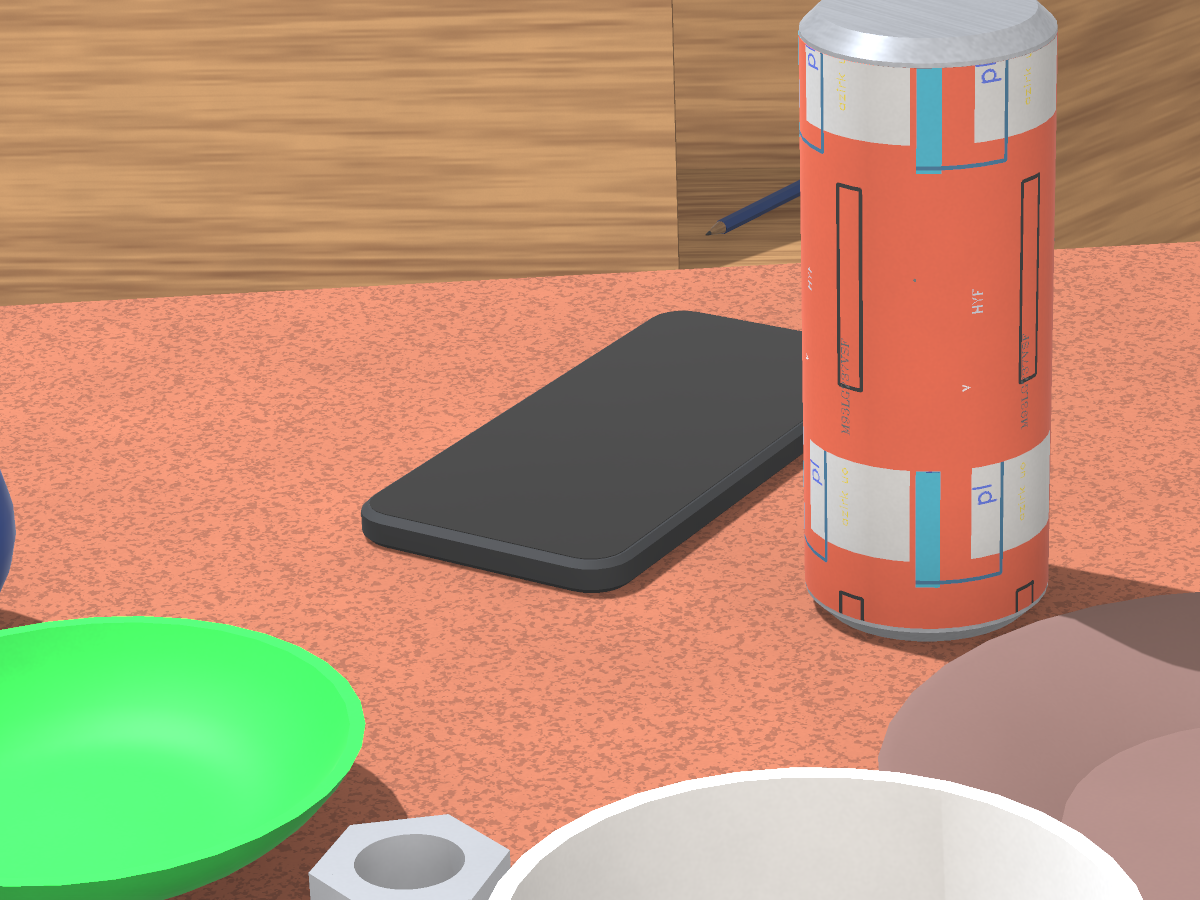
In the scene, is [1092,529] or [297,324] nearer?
[1092,529]

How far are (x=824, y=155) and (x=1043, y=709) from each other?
0.397 ft

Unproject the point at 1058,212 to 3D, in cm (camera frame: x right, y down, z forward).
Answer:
(22.4, -11.6, 176.1)

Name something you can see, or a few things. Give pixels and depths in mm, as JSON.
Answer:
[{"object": "phone", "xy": [609, 457], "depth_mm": 848}]

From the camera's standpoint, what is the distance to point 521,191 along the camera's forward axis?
2.066 m

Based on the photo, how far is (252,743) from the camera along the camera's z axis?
2.370ft

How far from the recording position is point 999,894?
522 mm

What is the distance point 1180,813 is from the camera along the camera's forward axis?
0.691 meters

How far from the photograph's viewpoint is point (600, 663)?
30.22 inches

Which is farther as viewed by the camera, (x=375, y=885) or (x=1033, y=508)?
(x=1033, y=508)

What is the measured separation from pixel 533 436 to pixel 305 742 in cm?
16.6

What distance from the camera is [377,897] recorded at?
64.7 cm

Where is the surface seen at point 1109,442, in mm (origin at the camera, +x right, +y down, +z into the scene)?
(122, -2, 867)

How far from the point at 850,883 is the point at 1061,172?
125.1 centimetres

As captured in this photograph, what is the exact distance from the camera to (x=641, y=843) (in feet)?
1.724

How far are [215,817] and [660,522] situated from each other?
152mm

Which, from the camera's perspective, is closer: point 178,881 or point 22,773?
point 178,881

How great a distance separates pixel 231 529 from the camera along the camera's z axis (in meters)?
0.838
